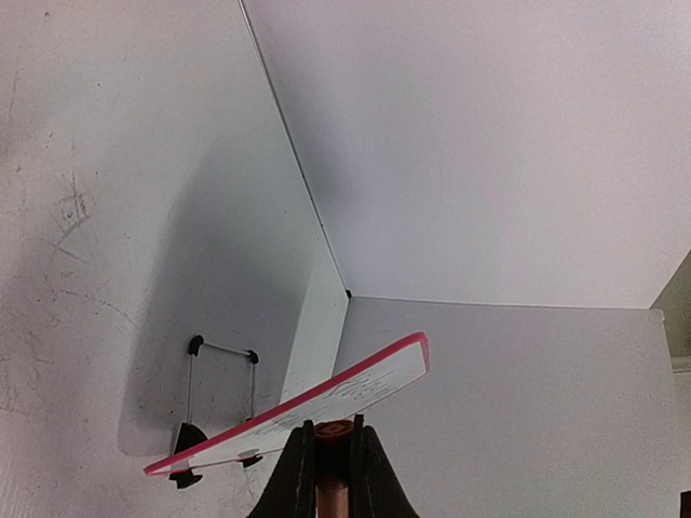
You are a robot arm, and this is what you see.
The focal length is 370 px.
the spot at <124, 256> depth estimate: 11.3 in.
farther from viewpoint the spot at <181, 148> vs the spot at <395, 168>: The spot at <395, 168>.
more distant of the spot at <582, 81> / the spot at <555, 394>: The spot at <555, 394>.
